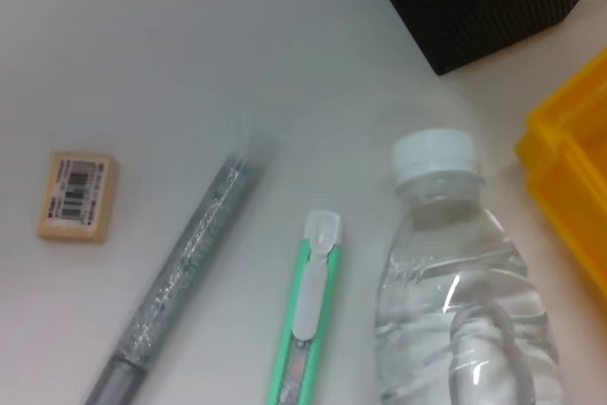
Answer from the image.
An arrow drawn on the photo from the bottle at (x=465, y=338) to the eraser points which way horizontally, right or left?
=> left
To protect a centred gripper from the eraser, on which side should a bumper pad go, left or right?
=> left
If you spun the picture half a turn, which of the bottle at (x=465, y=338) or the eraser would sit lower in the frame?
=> the eraser
